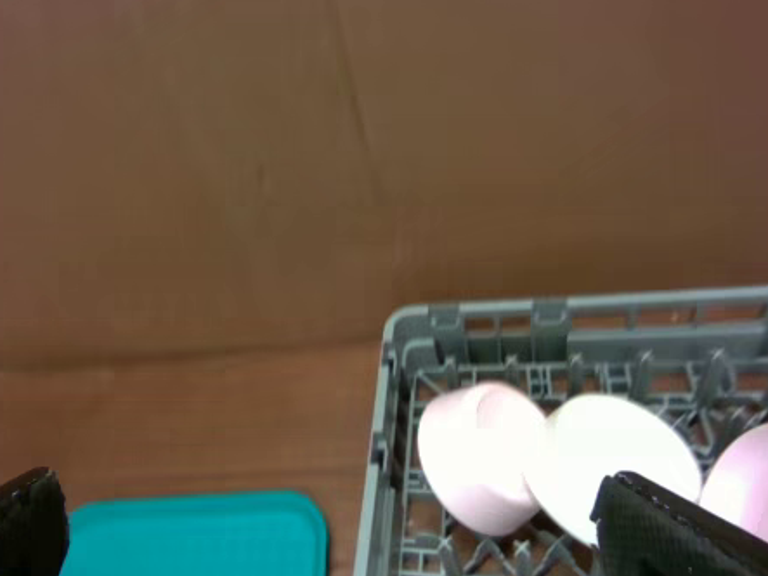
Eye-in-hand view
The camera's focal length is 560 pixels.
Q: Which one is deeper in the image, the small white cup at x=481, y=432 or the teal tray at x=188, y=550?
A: the teal tray
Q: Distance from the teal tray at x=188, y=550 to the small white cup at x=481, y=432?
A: approx. 12.3 inches
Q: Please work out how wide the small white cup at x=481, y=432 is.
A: approx. 3.3 inches
